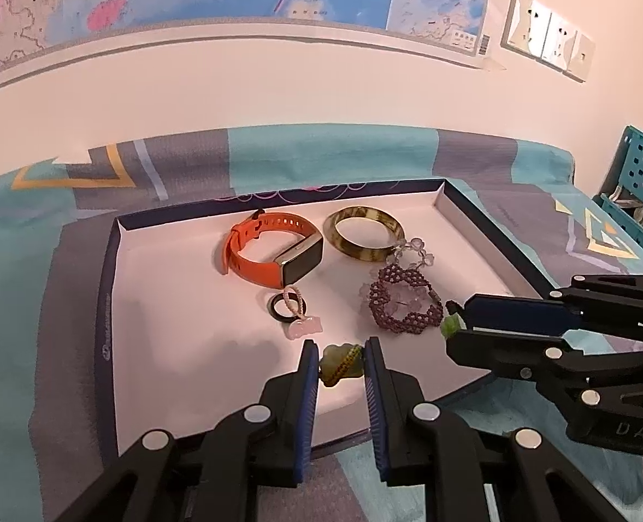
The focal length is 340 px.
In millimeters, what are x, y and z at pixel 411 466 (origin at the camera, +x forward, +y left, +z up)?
(64, -20, -47)

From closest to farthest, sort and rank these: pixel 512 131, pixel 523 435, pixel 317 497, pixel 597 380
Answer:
pixel 523 435 < pixel 597 380 < pixel 317 497 < pixel 512 131

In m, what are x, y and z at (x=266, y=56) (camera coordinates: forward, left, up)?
(0.275, 0.054, 0.195)

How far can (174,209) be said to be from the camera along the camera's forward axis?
9.10 inches

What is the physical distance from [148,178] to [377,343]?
283 millimetres

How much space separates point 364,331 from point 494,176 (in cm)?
38.1

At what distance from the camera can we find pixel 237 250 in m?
0.24

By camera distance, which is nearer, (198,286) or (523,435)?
(523,435)

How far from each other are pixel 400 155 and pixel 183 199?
9.78 inches

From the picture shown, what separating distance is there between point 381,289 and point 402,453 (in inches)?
5.71

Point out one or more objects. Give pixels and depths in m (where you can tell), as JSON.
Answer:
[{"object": "mottled brown bangle", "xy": [365, 240]}, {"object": "white tray", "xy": [161, 348], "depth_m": 0.176}, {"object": "pink charm", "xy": [294, 313], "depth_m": 0.205}, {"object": "pale green carved pendant", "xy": [340, 363], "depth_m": 0.121}, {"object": "orange smartwatch", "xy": [276, 255]}]

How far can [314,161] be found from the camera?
13.61 inches

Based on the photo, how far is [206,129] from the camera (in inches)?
11.99

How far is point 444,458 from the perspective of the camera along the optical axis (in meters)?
0.06

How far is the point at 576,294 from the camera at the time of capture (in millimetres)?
131

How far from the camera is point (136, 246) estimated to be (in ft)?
0.75

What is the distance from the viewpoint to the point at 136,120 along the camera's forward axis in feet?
0.88

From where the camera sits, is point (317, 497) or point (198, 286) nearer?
point (317, 497)
